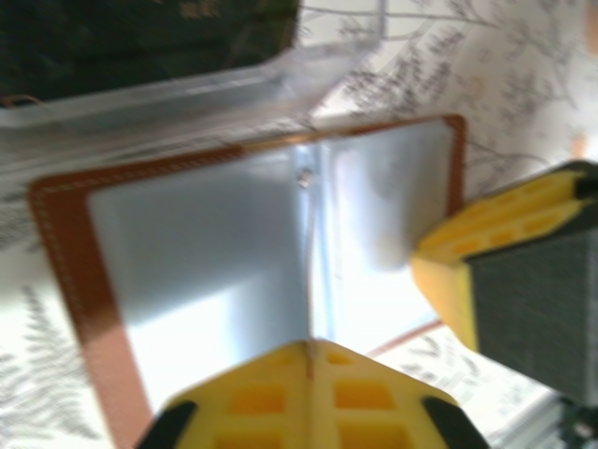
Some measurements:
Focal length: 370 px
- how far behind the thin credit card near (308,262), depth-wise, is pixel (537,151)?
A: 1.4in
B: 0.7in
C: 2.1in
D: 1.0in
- C
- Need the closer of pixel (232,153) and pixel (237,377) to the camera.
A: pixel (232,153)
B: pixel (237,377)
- B
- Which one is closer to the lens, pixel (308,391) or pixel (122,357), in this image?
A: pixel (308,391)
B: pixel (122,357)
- A
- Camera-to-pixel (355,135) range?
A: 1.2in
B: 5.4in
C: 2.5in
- B
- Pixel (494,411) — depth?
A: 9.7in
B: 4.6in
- A
